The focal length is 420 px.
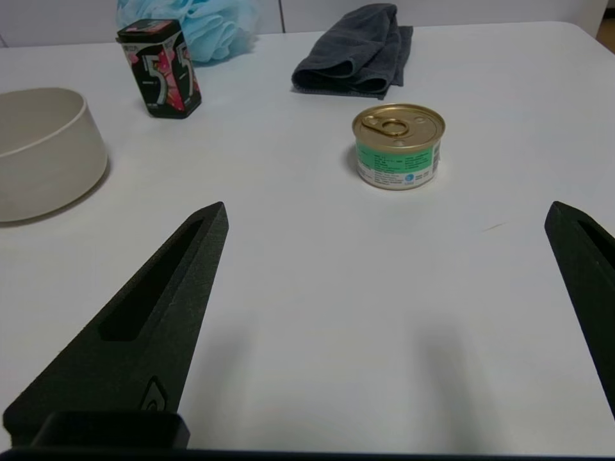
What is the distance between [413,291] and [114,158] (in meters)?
0.294

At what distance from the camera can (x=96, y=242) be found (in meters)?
0.297

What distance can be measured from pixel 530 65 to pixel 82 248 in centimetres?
49.0

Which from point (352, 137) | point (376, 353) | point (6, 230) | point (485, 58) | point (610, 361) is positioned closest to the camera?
point (610, 361)

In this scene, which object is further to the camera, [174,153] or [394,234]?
[174,153]

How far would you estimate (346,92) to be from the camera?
44.8 cm

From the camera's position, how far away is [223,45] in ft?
1.691

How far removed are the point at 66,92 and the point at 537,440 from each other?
0.397 meters

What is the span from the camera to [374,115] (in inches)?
12.54

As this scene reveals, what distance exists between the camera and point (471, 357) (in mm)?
197

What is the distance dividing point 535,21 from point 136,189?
57.7 cm

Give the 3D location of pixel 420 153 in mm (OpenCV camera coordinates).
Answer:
(80, -55, 289)

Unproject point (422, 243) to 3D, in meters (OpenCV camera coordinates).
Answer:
(0.074, 0.008, 0.263)

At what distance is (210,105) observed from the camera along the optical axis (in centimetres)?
45.9

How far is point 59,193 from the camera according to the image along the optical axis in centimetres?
32.6

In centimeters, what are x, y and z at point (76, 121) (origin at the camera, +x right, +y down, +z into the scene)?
(-16.3, -7.7, 31.5)

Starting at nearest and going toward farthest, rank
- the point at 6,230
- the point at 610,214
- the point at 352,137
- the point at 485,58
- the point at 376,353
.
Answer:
the point at 376,353 < the point at 610,214 < the point at 6,230 < the point at 352,137 < the point at 485,58

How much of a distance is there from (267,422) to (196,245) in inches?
4.41

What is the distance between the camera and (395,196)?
0.305 metres

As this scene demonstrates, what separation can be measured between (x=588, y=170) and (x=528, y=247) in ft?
0.374

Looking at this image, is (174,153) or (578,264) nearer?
(578,264)

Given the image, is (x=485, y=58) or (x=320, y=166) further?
(x=485, y=58)

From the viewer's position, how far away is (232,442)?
18.0 cm
